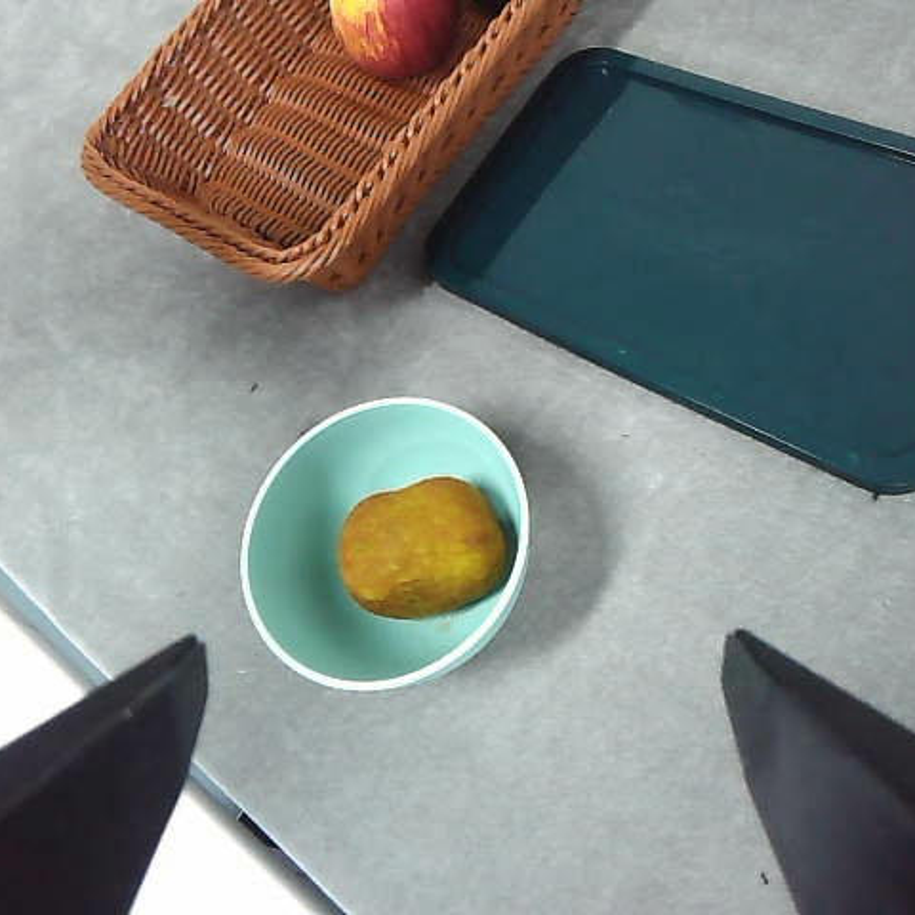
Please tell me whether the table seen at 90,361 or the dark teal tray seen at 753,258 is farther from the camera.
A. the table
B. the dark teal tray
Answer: A. the table
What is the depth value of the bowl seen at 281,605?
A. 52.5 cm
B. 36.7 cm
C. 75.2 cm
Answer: B. 36.7 cm
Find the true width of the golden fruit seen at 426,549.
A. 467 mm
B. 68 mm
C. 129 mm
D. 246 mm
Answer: B. 68 mm
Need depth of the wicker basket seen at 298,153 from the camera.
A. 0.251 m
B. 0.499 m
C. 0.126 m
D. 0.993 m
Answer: B. 0.499 m
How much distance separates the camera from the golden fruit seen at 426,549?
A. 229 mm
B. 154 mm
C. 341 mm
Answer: C. 341 mm
